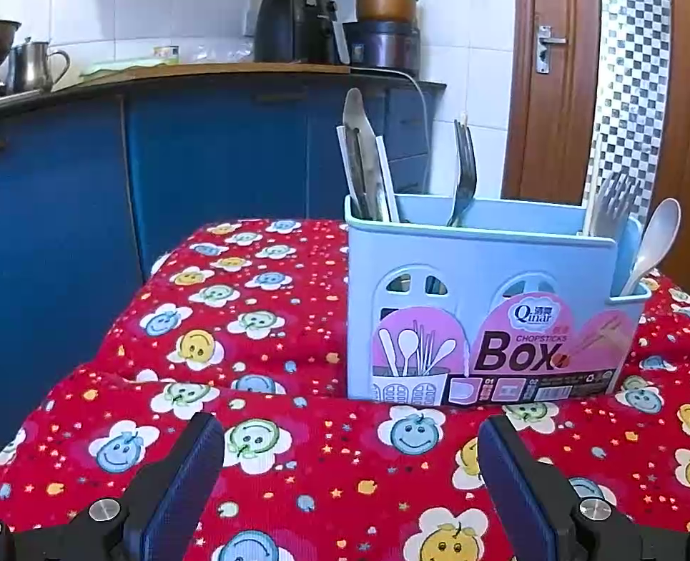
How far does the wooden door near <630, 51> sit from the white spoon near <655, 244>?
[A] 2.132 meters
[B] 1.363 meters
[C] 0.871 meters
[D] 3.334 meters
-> B
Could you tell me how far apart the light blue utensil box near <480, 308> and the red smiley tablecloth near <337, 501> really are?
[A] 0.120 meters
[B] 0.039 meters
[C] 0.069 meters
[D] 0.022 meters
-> A
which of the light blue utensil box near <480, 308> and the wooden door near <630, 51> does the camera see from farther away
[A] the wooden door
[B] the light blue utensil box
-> A
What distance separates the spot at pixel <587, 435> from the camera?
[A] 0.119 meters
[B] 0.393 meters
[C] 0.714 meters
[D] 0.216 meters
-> D
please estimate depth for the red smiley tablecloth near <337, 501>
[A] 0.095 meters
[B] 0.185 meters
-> B
